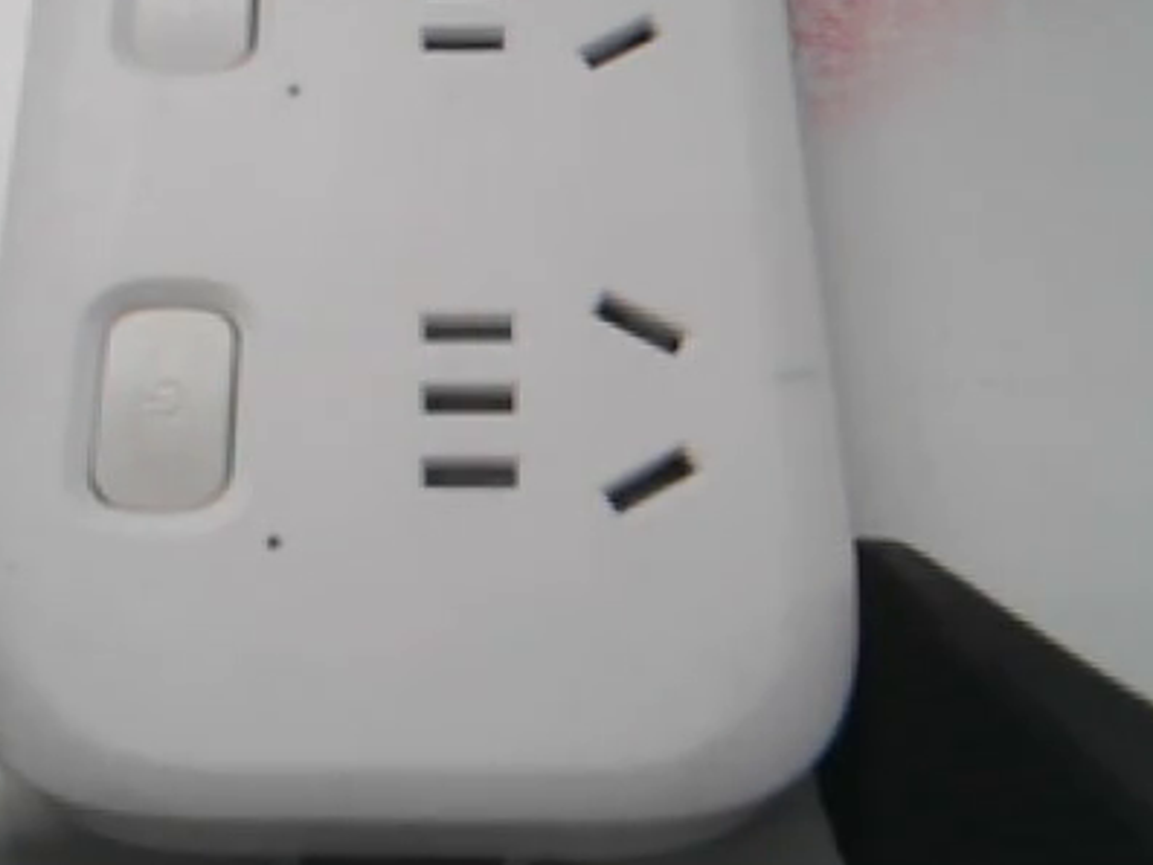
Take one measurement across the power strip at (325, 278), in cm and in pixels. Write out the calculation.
Real size: about 6.4 cm
Endpoints: (1, 278), (814, 278)
Apparent size = 814 - 1 = 813 px
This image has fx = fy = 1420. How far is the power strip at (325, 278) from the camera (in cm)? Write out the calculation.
Depth = focal length * real size / apparent size = 1420 * 6.4 / 813 = 11.2 cm
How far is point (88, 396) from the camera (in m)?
0.108
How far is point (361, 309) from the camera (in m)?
0.110
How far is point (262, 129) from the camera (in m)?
0.117
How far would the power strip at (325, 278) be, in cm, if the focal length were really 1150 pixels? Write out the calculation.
Depth = focal length * real size / apparent size = 1150 * 6.4 / 813 = 9.1 cm
